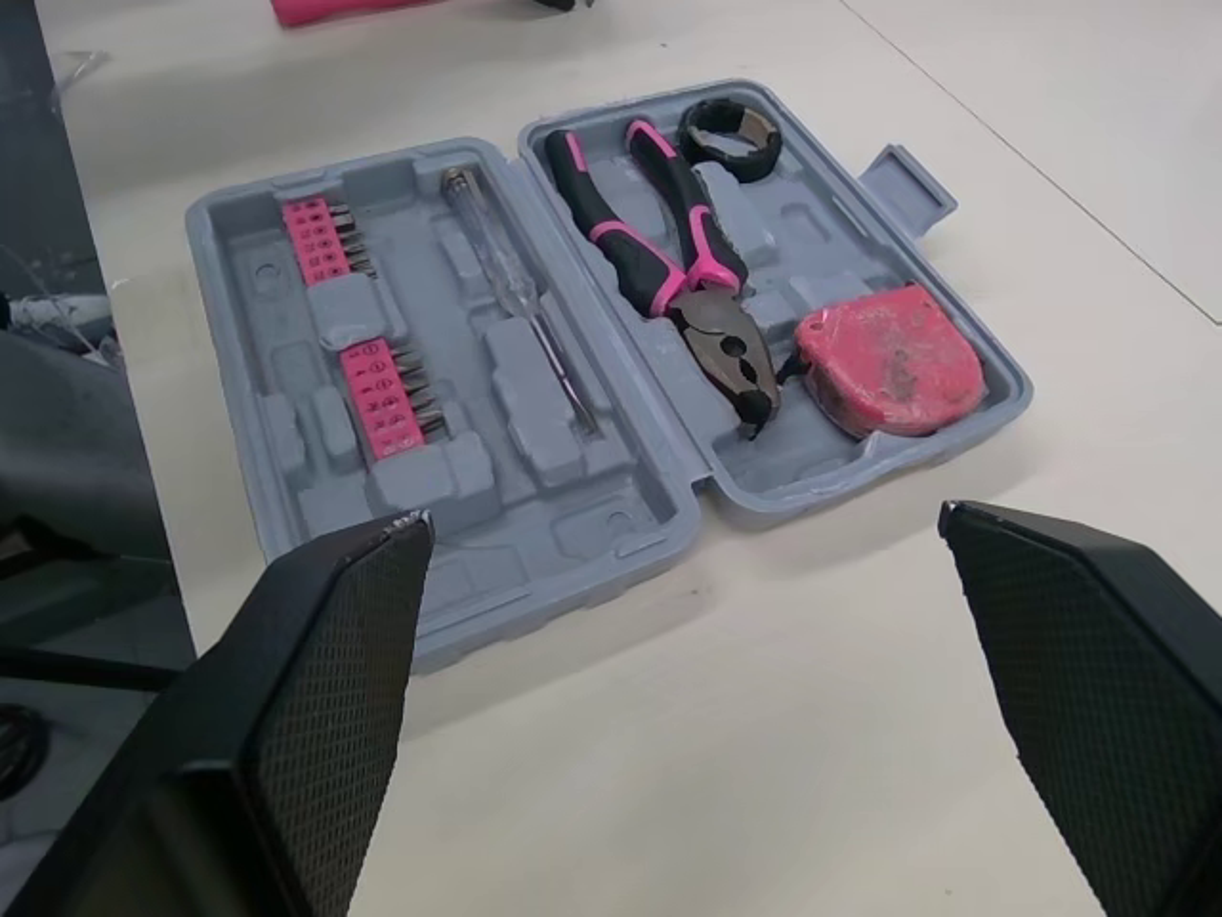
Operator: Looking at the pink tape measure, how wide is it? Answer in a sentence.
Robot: The true width of the pink tape measure is 59 mm.
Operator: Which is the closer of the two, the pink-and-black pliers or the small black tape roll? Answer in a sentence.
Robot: Of the pink-and-black pliers and the small black tape roll, the camera is closer to the pink-and-black pliers.
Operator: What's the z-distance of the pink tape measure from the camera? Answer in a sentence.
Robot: The pink tape measure has a depth from the camera of 255 mm.
